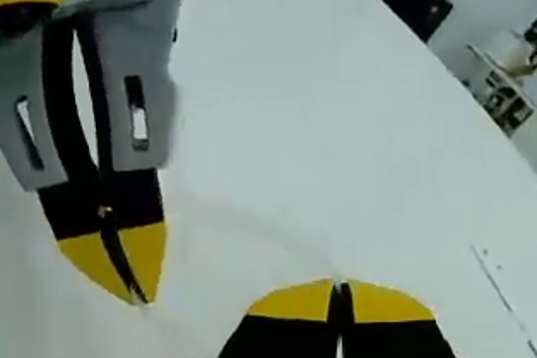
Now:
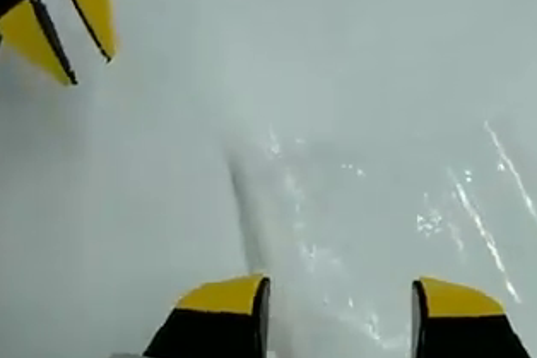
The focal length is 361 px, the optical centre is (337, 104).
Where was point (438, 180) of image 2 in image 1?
hidden
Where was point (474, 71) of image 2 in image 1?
[375, 203]
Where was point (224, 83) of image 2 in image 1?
[181, 197]
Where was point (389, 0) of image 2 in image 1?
[315, 130]
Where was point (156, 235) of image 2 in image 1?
[133, 312]
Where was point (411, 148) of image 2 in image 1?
[315, 267]
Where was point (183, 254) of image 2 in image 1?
[153, 328]
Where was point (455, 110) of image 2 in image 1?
[353, 238]
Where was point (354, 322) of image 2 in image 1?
out of view
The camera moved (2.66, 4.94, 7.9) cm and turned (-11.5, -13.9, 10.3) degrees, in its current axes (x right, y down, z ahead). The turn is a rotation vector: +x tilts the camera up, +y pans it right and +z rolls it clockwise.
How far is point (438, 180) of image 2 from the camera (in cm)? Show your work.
Match in image 1: hidden, so can't triangulate
Depth by eye ≈ 23.0 cm
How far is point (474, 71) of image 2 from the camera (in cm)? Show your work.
Match in image 1: (375, 203)
Lens distortion: too large to triangulate
Depth by eye ≈ 34.4 cm
